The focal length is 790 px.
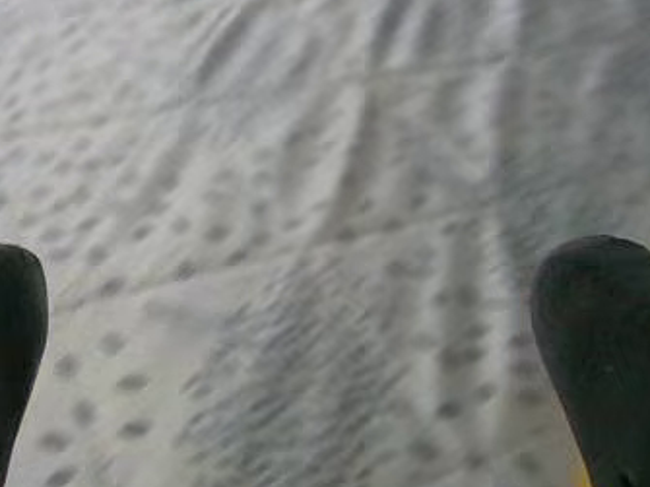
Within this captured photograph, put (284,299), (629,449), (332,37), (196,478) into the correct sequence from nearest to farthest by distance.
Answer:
(629,449) → (196,478) → (284,299) → (332,37)

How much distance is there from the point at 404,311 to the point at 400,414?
0.150 ft

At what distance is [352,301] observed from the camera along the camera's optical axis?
295mm

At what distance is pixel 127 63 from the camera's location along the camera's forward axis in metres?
0.387

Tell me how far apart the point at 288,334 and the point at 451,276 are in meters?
0.075

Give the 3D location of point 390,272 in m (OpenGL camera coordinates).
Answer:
(0.024, -0.011, -0.310)

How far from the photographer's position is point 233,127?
14.24 inches

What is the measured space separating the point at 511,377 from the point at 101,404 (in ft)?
0.458

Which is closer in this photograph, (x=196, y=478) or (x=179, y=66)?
(x=196, y=478)

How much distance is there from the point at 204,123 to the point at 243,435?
166mm

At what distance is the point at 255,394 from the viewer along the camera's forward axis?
0.841 feet

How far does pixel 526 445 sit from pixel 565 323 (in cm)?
17.7

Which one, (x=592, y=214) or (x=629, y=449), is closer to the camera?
(x=629, y=449)

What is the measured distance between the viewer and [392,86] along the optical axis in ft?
1.354

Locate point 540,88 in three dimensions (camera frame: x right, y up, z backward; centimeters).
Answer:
(11.5, 8.4, -44.0)

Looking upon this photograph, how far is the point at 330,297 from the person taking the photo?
0.964 ft

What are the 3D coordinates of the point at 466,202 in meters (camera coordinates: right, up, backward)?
(0.060, 0.018, -0.352)

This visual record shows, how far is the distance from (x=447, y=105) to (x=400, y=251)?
0.119 metres

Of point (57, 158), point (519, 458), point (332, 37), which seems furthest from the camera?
point (332, 37)

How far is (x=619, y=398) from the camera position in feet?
0.281

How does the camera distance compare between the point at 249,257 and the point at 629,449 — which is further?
the point at 249,257

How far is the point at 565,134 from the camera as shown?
0.409 m

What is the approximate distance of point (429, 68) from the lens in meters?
0.433
